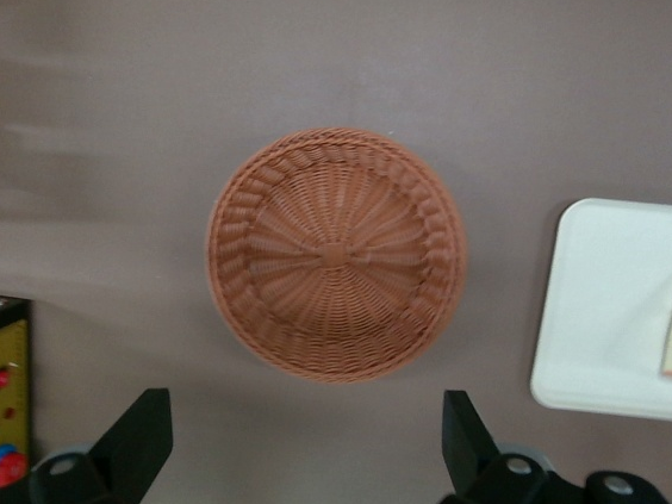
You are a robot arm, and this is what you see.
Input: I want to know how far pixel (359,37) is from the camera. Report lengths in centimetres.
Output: 52.4
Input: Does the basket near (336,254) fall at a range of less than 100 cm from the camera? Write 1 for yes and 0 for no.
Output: 1
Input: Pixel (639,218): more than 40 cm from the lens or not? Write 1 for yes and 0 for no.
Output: 1
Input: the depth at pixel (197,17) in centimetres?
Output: 53.3
